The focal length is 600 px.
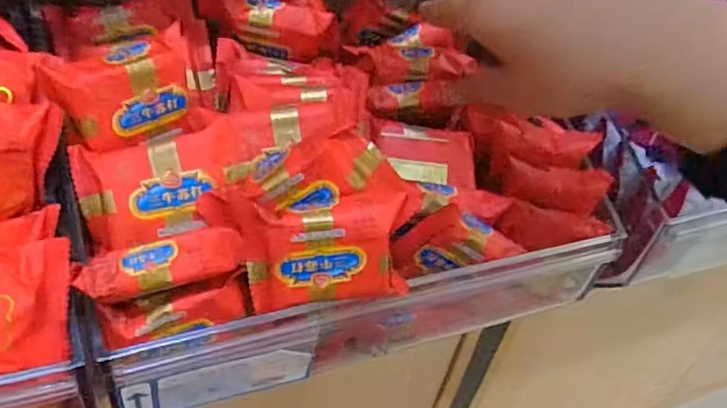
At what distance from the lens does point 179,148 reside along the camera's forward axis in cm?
28.0

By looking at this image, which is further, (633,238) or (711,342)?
(711,342)

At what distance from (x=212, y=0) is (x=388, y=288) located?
0.19 metres

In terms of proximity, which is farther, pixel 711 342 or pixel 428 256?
pixel 711 342

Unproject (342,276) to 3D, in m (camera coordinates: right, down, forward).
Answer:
(-0.010, 0.034, 0.276)

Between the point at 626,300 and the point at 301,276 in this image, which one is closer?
the point at 301,276

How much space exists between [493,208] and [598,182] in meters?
0.07

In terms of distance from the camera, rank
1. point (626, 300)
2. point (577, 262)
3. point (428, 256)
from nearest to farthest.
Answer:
point (428, 256), point (577, 262), point (626, 300)

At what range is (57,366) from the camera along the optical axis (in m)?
0.24

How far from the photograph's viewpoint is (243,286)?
27.6 centimetres

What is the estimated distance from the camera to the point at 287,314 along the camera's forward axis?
0.29m

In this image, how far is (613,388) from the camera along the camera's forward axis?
907mm

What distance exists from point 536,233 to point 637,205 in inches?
3.88

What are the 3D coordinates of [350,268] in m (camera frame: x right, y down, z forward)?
(-0.007, 0.030, 0.275)

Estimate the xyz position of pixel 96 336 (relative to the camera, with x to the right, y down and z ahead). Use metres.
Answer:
(-0.116, 0.057, 0.250)

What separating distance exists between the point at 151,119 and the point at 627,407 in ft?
2.77

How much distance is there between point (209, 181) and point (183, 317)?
0.214 feet

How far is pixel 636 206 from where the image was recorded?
40.3cm

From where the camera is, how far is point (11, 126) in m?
0.25

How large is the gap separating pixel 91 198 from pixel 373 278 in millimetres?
139

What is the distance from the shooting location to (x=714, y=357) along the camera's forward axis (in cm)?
76.1

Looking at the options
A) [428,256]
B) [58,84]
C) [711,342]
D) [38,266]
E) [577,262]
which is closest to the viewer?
[38,266]

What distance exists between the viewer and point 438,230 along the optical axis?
32.1 centimetres
